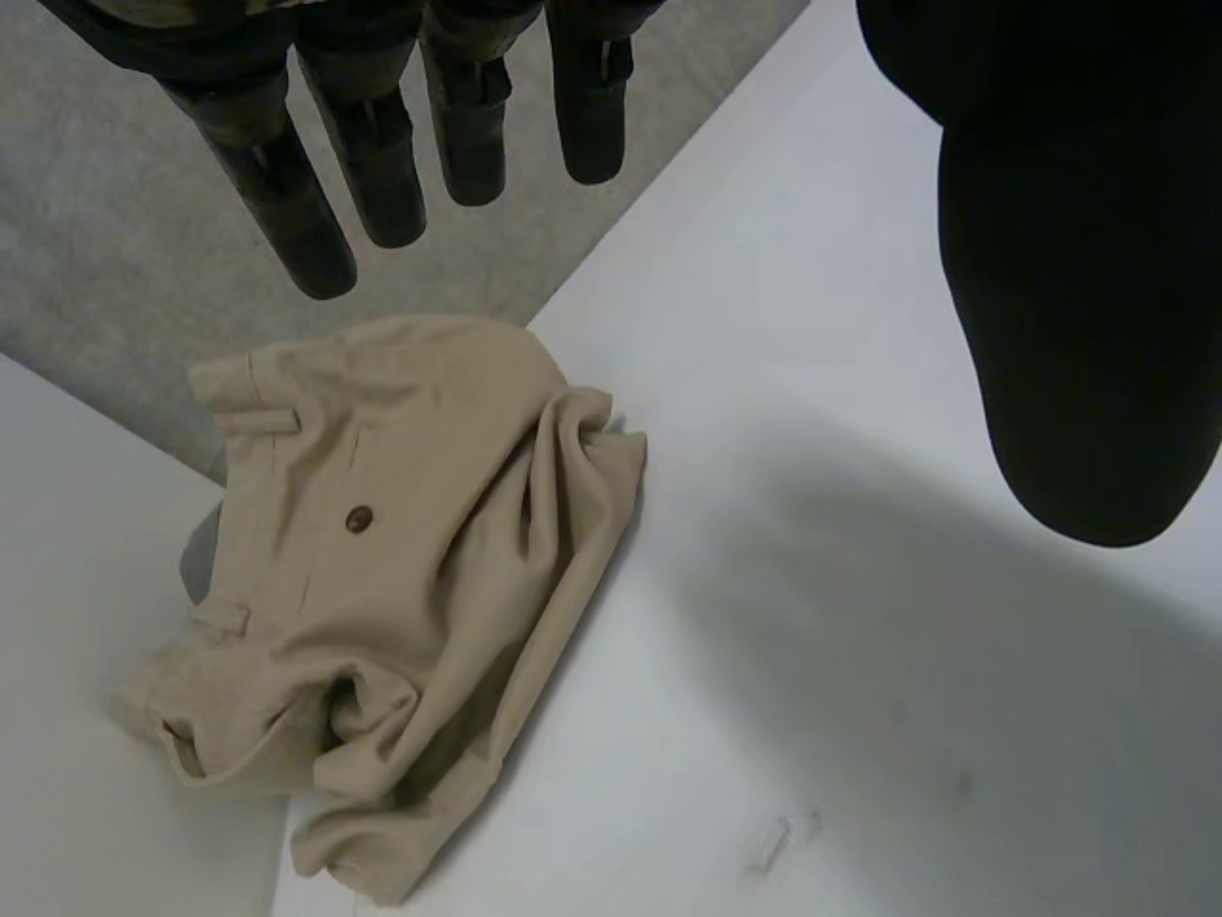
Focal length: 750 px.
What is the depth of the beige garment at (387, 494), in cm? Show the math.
True size ≈ 26.7 cm
Opposite edges: (235, 786), (477, 322)
Apparent size = √((477 − 235)² + (786 − 322)²) = 523 px
Distance from the camera = focal length × true size / apparent size = 750 × 26.7 / 523 = 38.3 cm
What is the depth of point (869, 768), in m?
0.19
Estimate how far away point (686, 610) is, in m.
0.27
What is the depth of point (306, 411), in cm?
43.3
